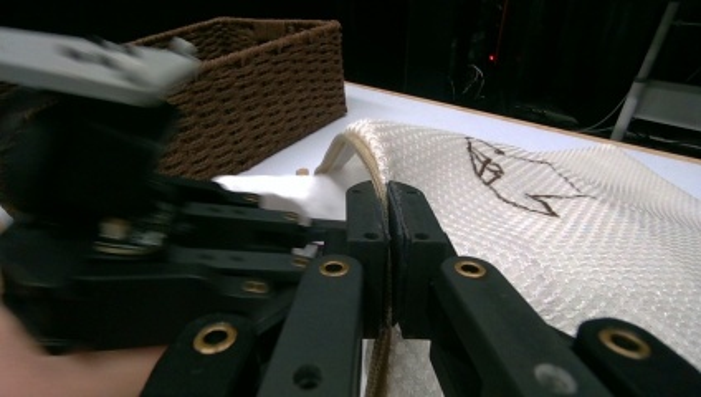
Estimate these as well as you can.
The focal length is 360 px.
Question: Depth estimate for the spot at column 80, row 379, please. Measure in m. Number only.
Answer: 0.099

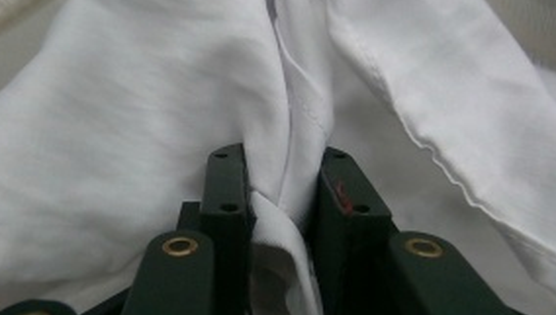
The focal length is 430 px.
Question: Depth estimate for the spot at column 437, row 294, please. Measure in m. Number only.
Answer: 0.059

